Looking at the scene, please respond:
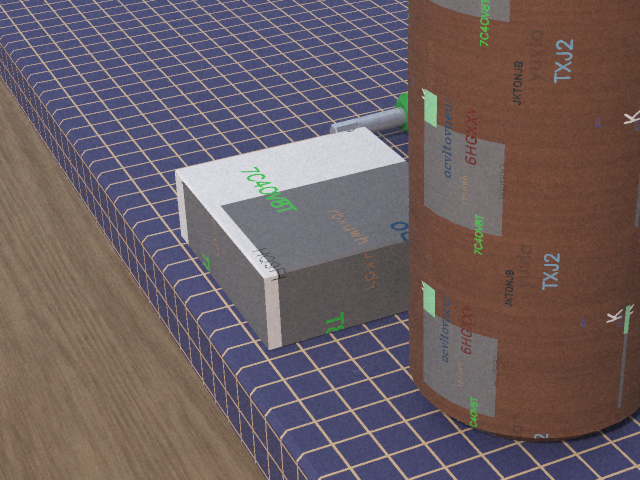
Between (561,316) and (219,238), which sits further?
(219,238)

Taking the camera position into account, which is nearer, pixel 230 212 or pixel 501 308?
pixel 501 308

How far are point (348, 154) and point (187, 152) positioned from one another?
0.10m

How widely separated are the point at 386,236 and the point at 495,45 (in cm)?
11.8

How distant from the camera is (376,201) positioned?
0.43 m

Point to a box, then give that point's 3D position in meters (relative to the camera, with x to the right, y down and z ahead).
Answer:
(303, 233), at (-0.005, -0.002, 0.418)

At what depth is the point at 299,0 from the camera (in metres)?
0.69

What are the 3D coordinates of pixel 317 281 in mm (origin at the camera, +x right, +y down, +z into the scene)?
(-1, 13, 405)

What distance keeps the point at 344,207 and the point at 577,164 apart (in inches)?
5.00

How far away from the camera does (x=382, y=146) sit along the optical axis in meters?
0.47

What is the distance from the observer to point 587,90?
0.31m

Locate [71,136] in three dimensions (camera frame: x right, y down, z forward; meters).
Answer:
(-0.105, -0.044, 0.556)

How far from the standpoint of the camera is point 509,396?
0.35m

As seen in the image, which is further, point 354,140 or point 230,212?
point 354,140

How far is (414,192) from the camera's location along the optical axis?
1.155ft

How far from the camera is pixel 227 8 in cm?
68.4

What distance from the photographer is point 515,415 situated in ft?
1.17

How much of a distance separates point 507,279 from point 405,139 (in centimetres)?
21.0
